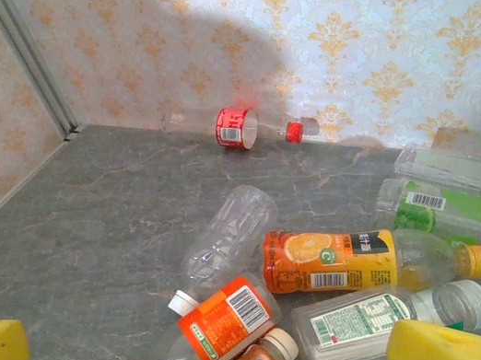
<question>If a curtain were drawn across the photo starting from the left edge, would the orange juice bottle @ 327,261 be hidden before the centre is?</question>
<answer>No.</answer>
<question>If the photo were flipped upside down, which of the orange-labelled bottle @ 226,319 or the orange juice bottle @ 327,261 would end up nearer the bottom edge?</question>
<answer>The orange juice bottle.</answer>
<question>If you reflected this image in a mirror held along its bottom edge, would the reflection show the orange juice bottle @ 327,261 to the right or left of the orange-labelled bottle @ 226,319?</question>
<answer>Right.</answer>
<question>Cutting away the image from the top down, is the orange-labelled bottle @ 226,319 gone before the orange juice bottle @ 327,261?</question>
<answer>No.</answer>
